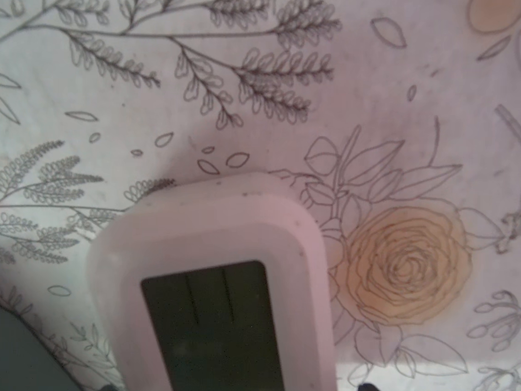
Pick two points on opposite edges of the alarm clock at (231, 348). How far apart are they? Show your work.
True size ≈ 5.3 cm
Edge pixels: (119, 369), (331, 331)
Size in the image = √((331 - 119)² + (369 - 331)²) = 215 px
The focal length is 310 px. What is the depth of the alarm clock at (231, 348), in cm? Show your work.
Depth = focal length · true size / size in the image = 310 · 5.3 / 215 = 7.6 cm
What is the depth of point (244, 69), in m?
0.082
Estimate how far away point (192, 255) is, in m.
0.068
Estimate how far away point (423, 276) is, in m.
0.097
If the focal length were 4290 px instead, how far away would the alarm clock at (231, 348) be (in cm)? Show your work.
Depth = focal length · true size / size in the image = 4290 · 5.3 / 215 = 105.8 cm
